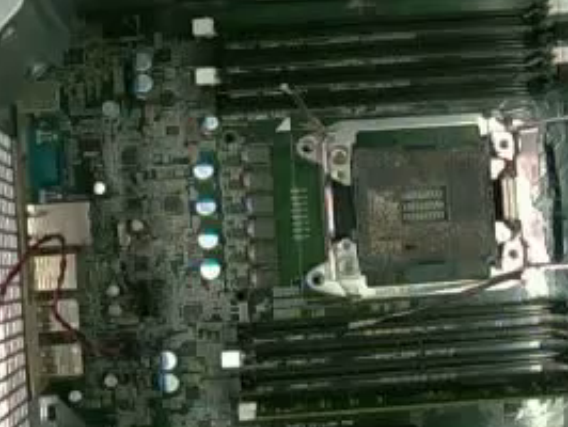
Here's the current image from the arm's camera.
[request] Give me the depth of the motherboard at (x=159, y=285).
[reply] 14in
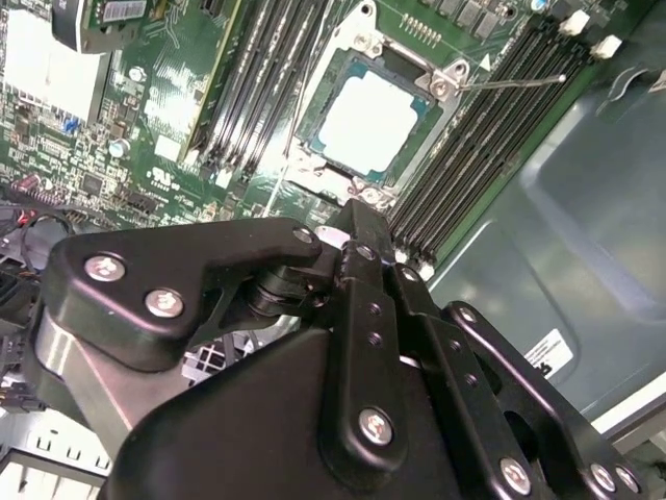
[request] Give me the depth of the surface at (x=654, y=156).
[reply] 7in
